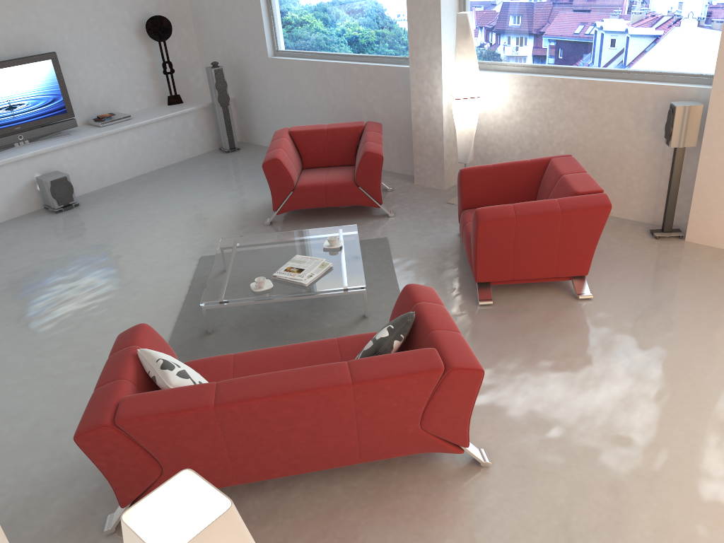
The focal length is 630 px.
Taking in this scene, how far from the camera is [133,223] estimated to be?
655 cm

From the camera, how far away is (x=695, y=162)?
509cm

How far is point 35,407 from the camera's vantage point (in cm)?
393

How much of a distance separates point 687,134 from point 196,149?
606 cm

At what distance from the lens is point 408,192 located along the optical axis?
263 inches

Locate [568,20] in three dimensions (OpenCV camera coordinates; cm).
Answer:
(179, -217, 543)

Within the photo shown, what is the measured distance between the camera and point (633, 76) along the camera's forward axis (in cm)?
524

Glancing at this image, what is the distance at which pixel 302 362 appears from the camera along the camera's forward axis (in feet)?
11.3

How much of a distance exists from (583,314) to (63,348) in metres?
3.70

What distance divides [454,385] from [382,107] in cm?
485

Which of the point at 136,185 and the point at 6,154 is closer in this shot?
the point at 6,154

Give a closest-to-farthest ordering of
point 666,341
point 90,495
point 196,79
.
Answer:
1. point 90,495
2. point 666,341
3. point 196,79

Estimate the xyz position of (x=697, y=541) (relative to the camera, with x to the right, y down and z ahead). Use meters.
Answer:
(1.46, 1.17, 2.72)

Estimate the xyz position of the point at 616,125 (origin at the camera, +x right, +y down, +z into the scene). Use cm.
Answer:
(219, -126, 539)

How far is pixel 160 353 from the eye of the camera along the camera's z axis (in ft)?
10.2

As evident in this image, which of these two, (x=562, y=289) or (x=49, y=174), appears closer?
(x=562, y=289)

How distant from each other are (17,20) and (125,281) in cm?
383

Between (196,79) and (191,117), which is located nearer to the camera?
(191,117)

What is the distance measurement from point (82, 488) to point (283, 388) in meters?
1.42

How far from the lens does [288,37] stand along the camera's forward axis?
776cm

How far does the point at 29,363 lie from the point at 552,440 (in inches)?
138

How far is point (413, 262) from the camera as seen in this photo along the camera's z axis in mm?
5255

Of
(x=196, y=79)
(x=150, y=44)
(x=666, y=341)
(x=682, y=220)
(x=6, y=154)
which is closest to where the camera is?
(x=666, y=341)
